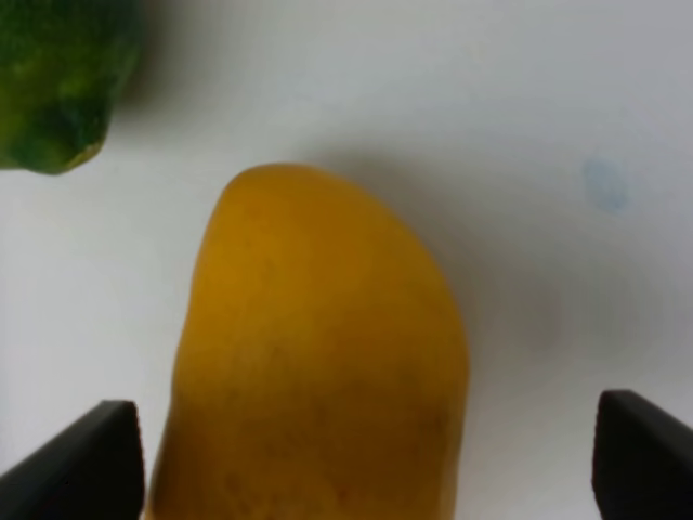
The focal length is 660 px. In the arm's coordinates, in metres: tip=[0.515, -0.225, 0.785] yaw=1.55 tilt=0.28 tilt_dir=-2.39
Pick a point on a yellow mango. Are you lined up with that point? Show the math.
Yellow mango: pixel (318, 392)
Spot straight below the gripper: (362, 426)
Gap right in the image ~ -0.006 m
Gap up in the image ~ 0.010 m
Image right, in the arm's axes = (cos(yaw), sin(yaw)) = (cos(1.55), sin(1.55)) = (0.021, 1.000)
Image up, in the arm's axes = (-sin(yaw), cos(yaw)) = (-1.000, 0.021)
Move = gap right * image right + gap up * image up = -0.006 * (0.021, 1.000) + 0.010 * (-1.000, 0.021) = (-0.010, -0.006) m
Target = tip + move = (0.515, -0.225) + (-0.010, -0.006) = (0.505, -0.231) m
Length of the move = sqrt((-0.010)**2 + (-0.006)**2) = 0.012 m
Lined up (within 0.02 m)? 0.012 < 0.02, so yes
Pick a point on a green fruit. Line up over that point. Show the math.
Green fruit: pixel (61, 89)
Spot straight below the gripper: (362, 426)
Gap right in the image ~ -0.057 m
Gap up in the image ~ 0.059 m
Image right, in the arm's axes = (cos(yaw), sin(yaw)) = (cos(1.55), sin(1.55)) = (0.021, 1.000)
Image up, in the arm's axes = (-sin(yaw), cos(yaw)) = (-1.000, 0.021)
Move = gap right * image right + gap up * image up = -0.057 * (0.021, 1.000) + 0.059 * (-1.000, 0.021) = (-0.060, -0.056) m
Target = tip + move = (0.515, -0.225) + (-0.060, -0.056) = (0.455, -0.281) m
Length of the move = sqrt((-0.060)**2 + (-0.056)**2) = 0.082 m
Already lined up (within 0.02 m)? 0.082 >= 0.02, so no
